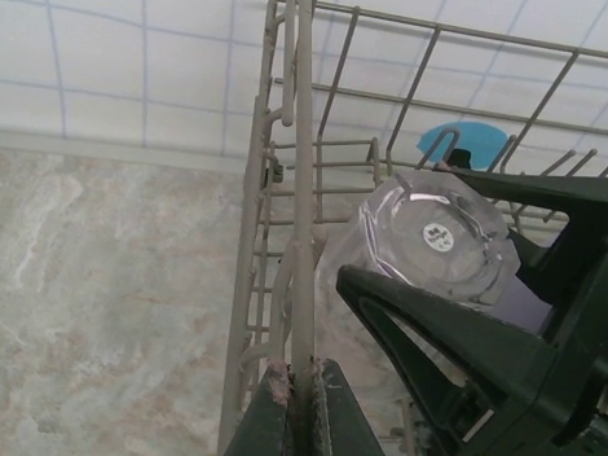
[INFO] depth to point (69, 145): 0.46 meters
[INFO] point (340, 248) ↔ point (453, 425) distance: 0.08 meters
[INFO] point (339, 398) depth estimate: 0.08 meters
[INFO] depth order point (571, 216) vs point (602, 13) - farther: Point (602, 13)
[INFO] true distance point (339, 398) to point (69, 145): 0.45 meters
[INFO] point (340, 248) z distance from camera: 0.21 meters
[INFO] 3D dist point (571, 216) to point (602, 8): 0.29 meters
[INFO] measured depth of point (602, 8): 0.39 meters
